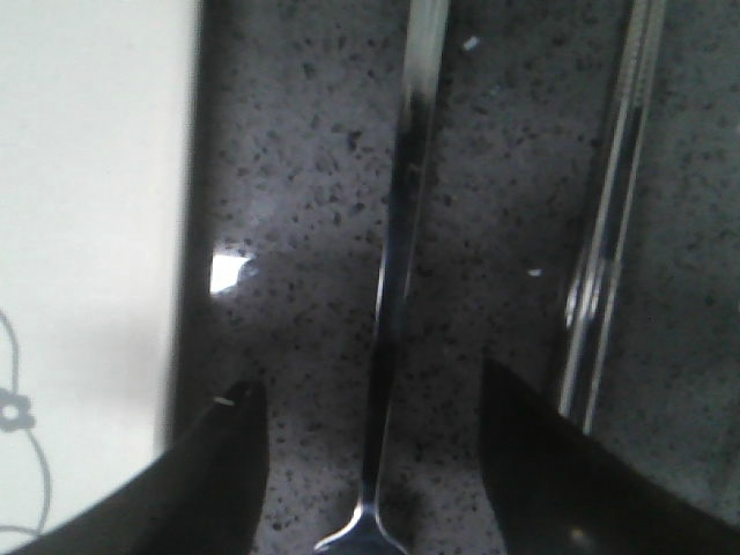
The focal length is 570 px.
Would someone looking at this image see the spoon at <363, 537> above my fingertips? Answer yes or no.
no
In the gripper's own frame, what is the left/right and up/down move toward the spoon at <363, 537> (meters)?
0.004 meters to the left / 0.046 meters down
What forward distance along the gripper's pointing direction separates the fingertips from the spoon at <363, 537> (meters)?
0.015 meters
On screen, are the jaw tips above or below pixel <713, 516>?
above
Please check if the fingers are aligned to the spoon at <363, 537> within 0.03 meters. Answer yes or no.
no
